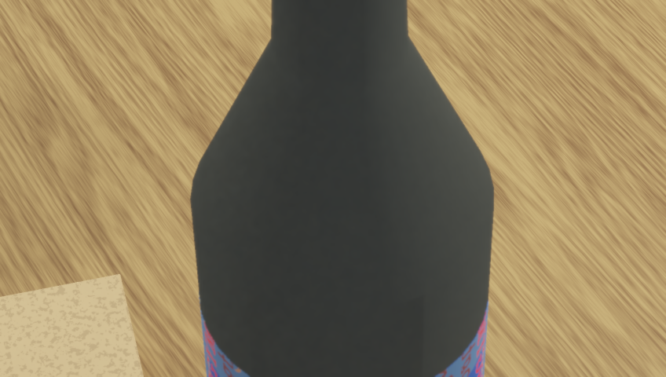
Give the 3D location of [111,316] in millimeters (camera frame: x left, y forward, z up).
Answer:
(73, 702, -42)

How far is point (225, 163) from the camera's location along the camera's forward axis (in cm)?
51.2

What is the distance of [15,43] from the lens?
840 millimetres

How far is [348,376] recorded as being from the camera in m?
0.525

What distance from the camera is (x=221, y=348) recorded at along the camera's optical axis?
54.4 cm

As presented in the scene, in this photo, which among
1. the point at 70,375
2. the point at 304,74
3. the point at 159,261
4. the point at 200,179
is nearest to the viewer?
the point at 304,74

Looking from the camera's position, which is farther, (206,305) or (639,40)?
(639,40)

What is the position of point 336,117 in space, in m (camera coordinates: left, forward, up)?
(-0.001, 0.486, 0.016)

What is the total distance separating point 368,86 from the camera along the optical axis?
0.484m

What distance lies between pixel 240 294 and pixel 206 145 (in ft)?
0.949

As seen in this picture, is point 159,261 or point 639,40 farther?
point 639,40

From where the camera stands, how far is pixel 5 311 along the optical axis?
704 mm

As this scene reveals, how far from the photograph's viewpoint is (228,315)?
0.528 metres

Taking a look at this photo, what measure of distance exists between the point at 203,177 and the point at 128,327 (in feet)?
0.604

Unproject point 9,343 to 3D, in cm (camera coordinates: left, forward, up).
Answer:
(10.5, 69.4, -5.1)

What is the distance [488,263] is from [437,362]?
0.092ft

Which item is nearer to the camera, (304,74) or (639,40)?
(304,74)

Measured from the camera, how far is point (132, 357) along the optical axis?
2.263 ft

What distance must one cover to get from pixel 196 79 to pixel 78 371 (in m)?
0.174

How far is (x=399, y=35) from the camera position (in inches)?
18.96

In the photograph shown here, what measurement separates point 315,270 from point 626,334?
259 millimetres

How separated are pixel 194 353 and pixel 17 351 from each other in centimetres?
6.9

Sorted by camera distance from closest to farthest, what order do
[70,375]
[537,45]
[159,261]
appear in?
[70,375], [159,261], [537,45]
